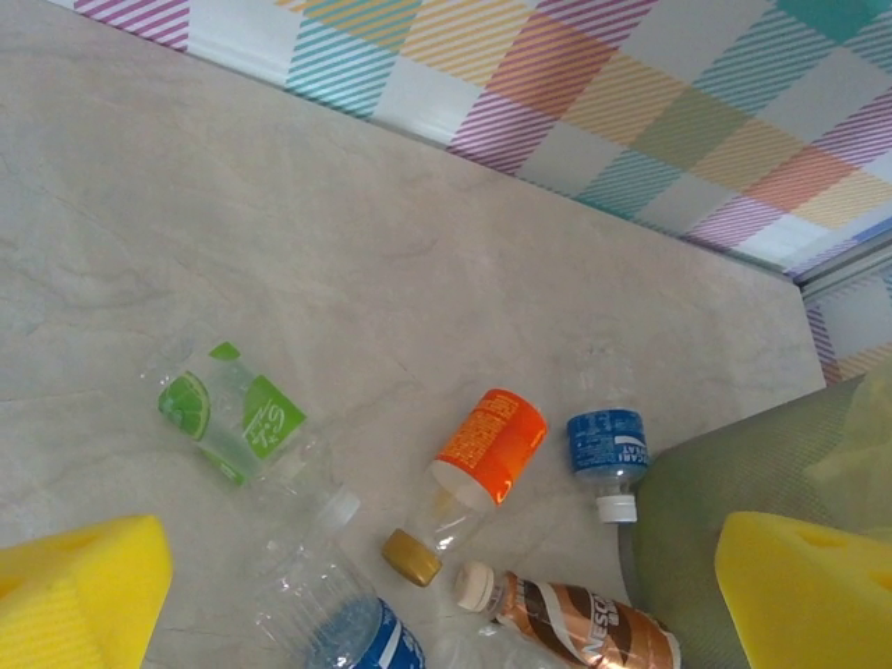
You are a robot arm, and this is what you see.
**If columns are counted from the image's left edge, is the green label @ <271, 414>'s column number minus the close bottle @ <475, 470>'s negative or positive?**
Negative.

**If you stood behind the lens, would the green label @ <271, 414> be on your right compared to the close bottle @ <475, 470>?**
No.

